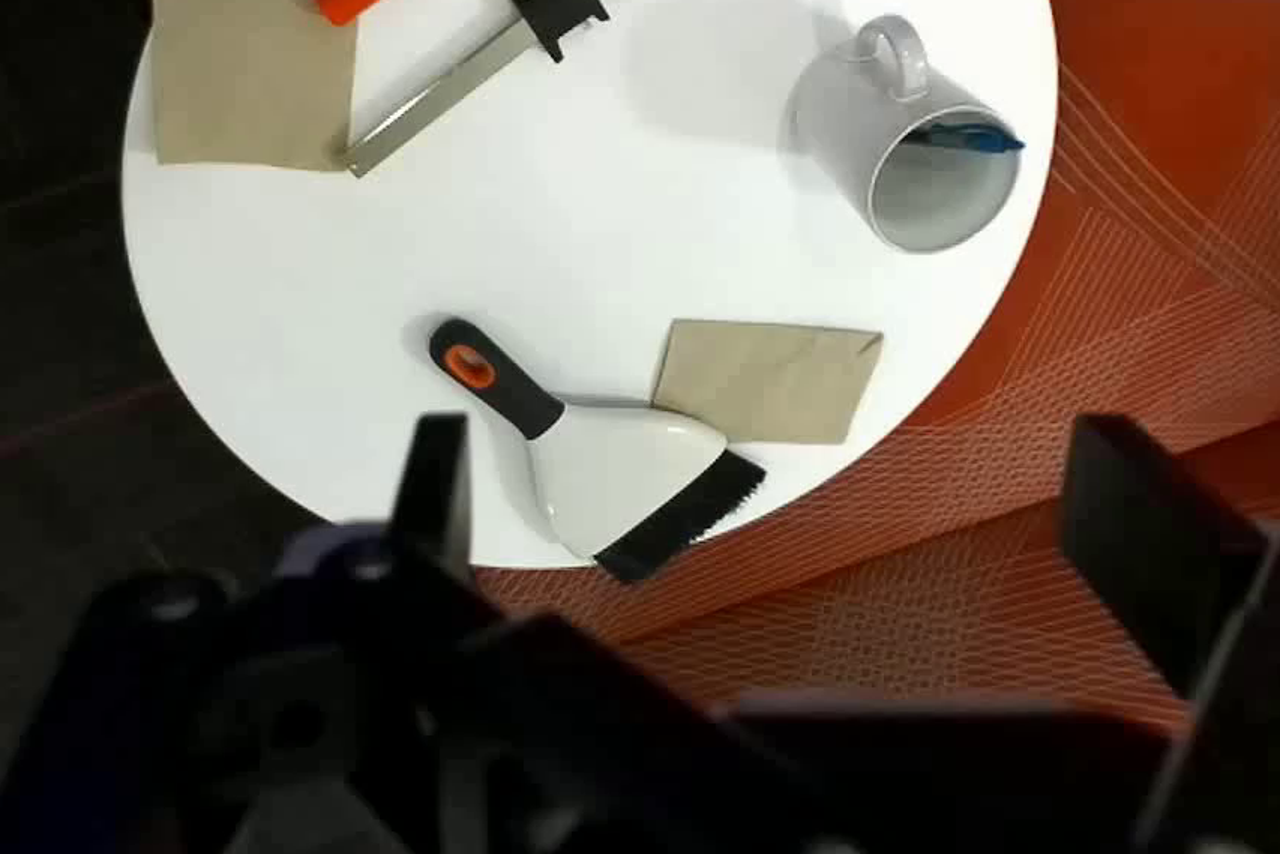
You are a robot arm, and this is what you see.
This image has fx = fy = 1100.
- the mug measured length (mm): 137
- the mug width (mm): 81
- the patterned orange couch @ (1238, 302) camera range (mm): 1252
